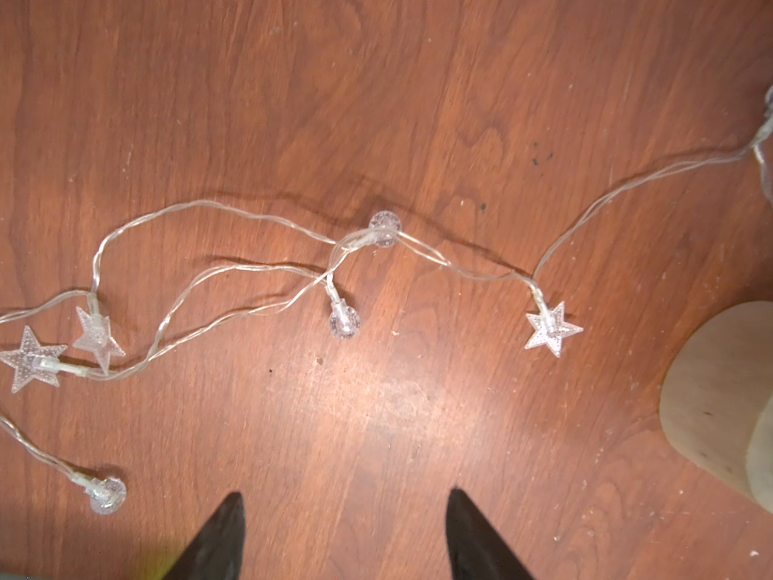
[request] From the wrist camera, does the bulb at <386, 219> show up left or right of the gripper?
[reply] right
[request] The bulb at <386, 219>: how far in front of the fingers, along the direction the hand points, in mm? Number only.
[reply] 107
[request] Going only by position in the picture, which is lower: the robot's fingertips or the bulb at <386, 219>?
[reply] the robot's fingertips
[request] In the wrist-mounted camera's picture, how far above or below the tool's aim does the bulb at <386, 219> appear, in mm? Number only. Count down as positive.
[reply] -41
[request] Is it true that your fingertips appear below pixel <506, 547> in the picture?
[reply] no
